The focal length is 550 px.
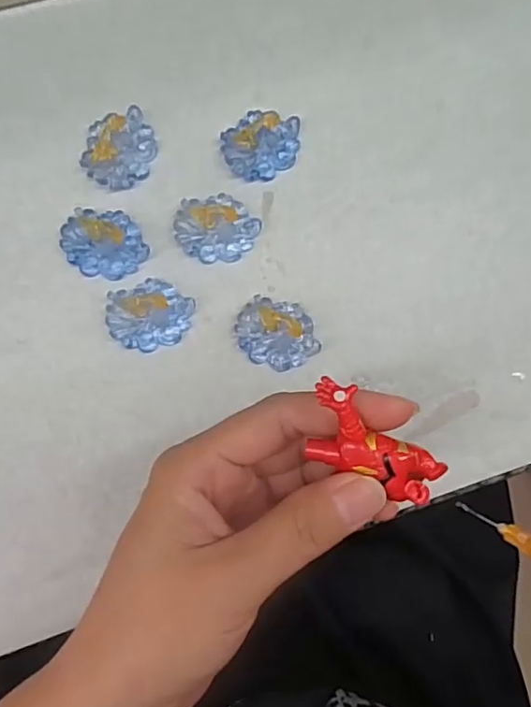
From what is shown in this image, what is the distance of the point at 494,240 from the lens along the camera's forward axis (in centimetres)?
26.8

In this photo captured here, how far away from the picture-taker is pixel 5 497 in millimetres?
232

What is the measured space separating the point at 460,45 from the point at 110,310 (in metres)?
0.214

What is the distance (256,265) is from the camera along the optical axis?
25.5 centimetres

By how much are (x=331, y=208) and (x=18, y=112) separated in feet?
0.500

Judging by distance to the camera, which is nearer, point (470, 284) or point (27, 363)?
point (27, 363)

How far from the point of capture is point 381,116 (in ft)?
0.880

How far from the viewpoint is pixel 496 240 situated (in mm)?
268

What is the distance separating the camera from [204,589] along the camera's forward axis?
0.153 metres

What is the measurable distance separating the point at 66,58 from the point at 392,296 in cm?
18.8

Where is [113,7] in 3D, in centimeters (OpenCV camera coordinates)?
(-7.2, -16.3, 26.4)

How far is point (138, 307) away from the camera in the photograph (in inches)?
9.55

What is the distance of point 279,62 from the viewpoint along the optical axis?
267 millimetres

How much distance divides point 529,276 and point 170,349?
0.573 feet

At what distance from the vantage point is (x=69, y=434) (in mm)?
237

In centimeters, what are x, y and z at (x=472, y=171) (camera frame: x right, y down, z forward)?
(10.0, -8.8, 27.1)

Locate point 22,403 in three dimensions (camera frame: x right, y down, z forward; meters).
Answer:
(-0.106, 0.022, 0.237)

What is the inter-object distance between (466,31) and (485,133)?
5.3cm

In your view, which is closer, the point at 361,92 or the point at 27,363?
the point at 27,363

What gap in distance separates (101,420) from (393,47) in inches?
8.90
